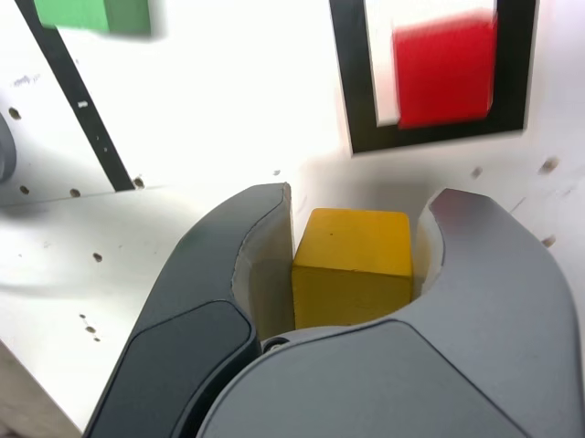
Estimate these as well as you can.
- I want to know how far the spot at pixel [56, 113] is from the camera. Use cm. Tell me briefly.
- From the lens, the spot at pixel [56, 113] is about 26 cm away.
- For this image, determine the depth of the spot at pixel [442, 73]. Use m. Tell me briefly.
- From the lens, the spot at pixel [442, 73] is about 0.16 m away.
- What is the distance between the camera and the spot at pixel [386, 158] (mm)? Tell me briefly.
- In this image, the depth of the spot at pixel [386, 158] is roughly 225 mm.
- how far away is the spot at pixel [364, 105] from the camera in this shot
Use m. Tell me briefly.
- Along the camera's viewing axis, the spot at pixel [364, 105] is 0.21 m out.
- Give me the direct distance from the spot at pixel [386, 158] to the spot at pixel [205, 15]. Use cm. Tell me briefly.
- Straight-line distance, the spot at pixel [386, 158] to the spot at pixel [205, 15]: 14 cm.
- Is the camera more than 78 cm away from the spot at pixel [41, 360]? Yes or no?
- No
